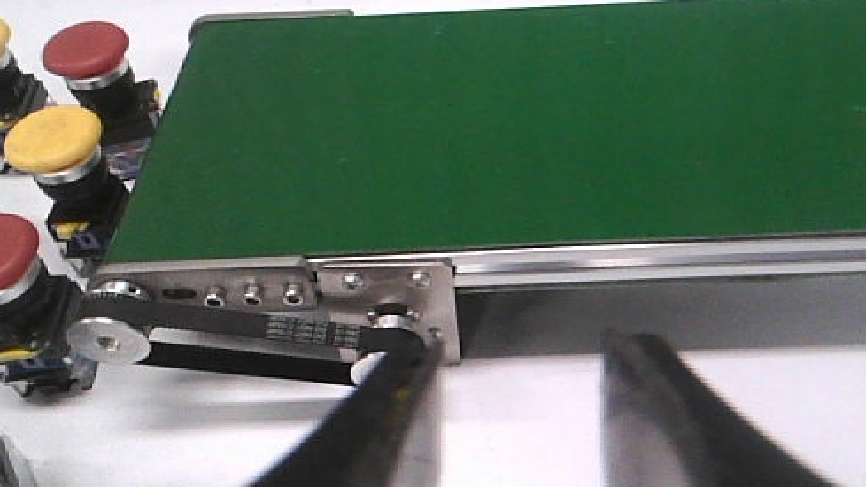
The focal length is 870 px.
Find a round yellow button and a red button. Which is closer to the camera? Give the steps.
Round yellow button: at (55, 139), depth ≈ 35.9 cm
Red button: at (87, 50), depth ≈ 40.0 cm
Comparison: 35.9 < 40.0
Closer to the camera: round yellow button
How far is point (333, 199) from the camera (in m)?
0.336
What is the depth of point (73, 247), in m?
0.390
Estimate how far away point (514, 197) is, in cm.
33.2
